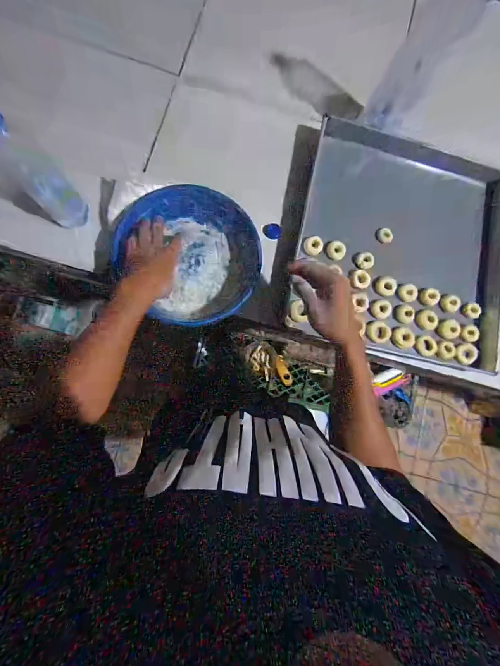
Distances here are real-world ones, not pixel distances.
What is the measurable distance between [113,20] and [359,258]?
663mm

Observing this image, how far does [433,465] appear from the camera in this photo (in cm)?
150.6

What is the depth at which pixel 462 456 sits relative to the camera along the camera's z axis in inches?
58.09

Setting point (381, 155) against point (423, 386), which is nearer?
point (381, 155)

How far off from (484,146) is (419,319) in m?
0.537

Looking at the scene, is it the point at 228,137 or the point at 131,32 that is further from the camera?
the point at 228,137

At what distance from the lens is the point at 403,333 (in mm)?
591

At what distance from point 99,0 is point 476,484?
2289mm

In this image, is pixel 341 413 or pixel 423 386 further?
pixel 423 386

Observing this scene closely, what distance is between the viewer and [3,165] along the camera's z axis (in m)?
0.450

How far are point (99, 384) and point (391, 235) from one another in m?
0.651

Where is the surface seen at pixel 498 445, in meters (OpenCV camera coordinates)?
(1.333, 0.606, 1.503)

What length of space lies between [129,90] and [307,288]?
1.919ft

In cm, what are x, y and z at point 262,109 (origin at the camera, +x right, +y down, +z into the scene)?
(2.9, -53.8, 67.5)

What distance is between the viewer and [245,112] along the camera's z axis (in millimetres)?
675

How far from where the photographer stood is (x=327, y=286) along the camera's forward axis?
426 millimetres

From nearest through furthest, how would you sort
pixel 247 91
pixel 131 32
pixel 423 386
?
pixel 131 32 < pixel 247 91 < pixel 423 386

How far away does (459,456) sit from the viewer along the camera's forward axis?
1.479m

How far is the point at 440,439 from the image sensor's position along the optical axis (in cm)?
149.1

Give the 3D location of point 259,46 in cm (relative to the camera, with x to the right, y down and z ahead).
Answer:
(2.2, -64.2, 62.8)

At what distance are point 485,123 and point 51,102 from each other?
1002 millimetres

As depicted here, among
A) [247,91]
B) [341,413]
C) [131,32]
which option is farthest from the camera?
[247,91]

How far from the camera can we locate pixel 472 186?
1.799 feet
